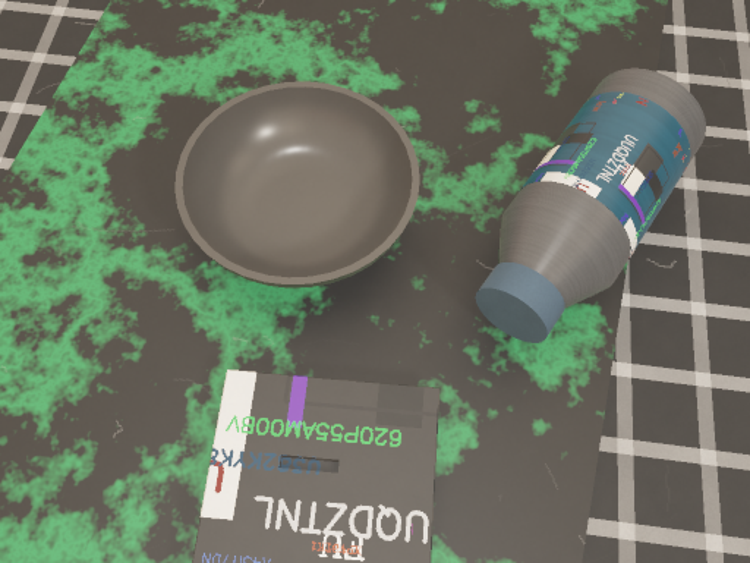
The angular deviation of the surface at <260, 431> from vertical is 90 deg.
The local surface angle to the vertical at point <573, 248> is 57 deg.
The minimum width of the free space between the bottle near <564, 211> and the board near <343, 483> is 3.4 centimeters.
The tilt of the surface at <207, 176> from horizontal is 53 deg.
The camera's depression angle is 63 deg.
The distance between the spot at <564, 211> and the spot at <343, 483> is 12.3 centimeters.
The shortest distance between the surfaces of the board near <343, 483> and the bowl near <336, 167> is 3.2 centimeters.
